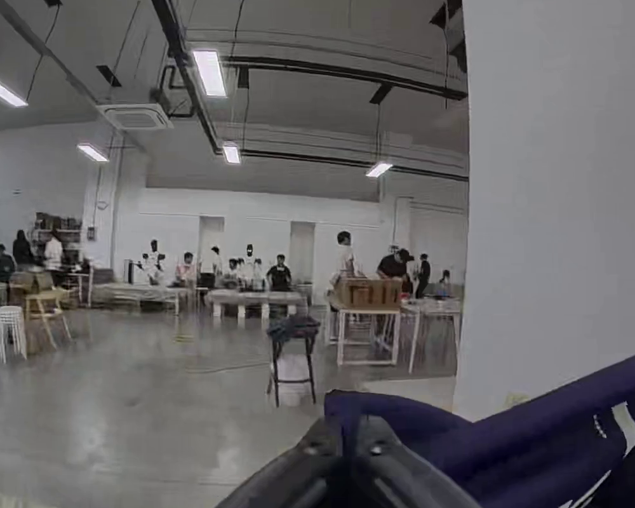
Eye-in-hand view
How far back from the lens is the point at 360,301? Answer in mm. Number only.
4369
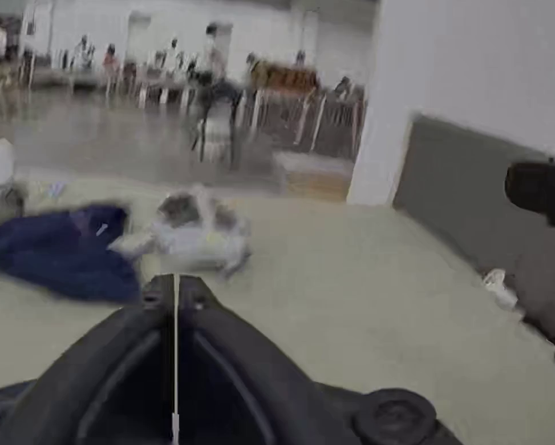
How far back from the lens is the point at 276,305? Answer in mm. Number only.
662
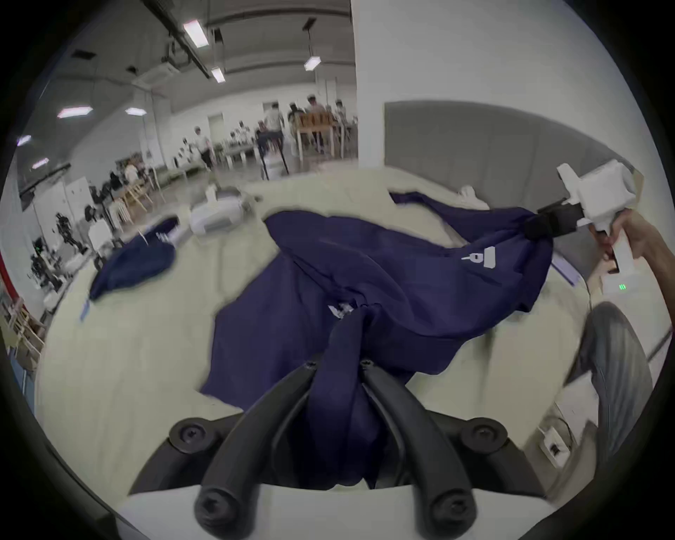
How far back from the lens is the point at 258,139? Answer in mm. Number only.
2295
